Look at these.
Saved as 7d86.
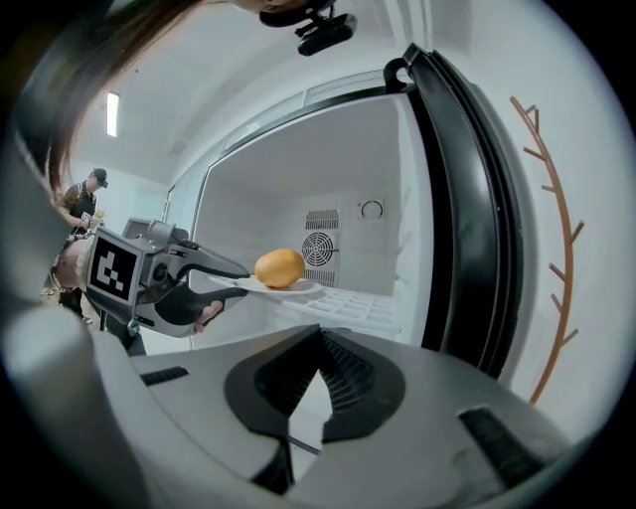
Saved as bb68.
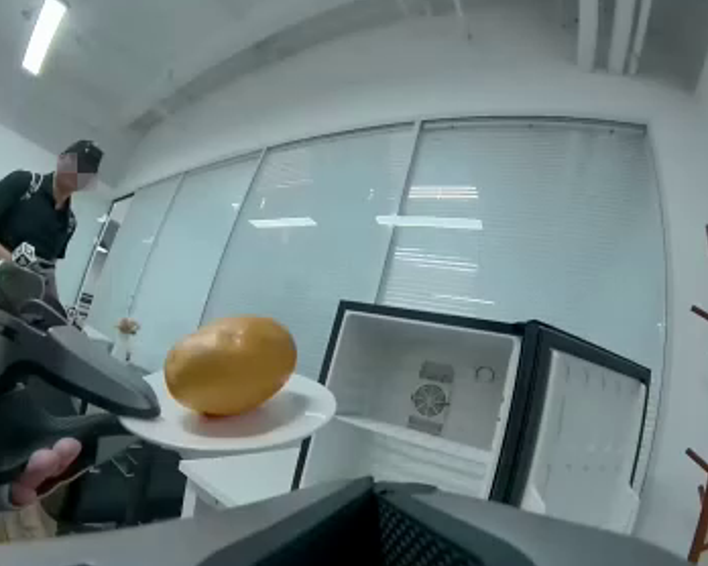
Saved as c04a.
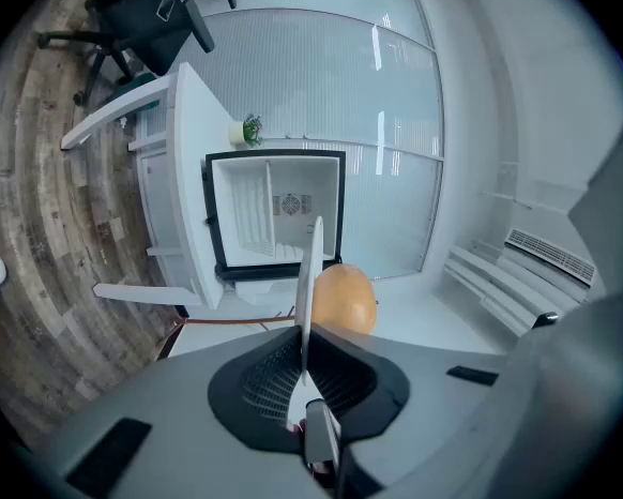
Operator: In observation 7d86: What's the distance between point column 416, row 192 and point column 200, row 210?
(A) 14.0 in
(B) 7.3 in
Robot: A
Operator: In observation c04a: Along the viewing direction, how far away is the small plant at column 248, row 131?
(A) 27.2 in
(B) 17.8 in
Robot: A
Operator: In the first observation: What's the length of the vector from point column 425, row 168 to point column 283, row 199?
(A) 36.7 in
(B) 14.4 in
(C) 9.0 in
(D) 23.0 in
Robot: B
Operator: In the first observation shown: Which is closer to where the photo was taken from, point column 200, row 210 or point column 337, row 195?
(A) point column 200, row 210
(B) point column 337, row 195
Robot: A
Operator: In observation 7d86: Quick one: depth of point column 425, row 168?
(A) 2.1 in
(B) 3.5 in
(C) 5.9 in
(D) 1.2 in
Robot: B
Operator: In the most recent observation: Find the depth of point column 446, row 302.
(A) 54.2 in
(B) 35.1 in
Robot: A
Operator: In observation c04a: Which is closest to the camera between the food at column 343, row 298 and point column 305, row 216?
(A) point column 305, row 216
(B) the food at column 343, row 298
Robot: B
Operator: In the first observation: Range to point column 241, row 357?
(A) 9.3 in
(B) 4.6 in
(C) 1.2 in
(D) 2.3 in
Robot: D
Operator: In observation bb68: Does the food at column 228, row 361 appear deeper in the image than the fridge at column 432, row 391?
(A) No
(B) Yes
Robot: A
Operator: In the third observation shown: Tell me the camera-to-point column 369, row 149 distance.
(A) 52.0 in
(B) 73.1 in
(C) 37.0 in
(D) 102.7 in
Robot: C
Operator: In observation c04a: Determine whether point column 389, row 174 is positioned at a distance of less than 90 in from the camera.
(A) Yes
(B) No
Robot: A
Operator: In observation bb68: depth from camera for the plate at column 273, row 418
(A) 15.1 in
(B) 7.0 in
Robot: B
